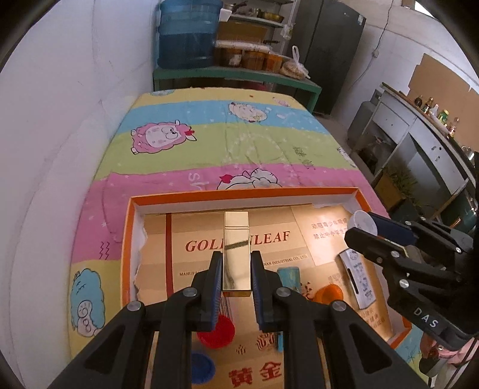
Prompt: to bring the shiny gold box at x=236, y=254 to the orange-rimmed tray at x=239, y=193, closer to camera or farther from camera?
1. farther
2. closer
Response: 1. farther

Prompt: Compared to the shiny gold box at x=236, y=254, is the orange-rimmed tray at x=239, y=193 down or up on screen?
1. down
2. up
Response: 2. up

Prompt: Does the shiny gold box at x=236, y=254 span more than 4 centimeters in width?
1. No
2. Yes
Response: 1. No

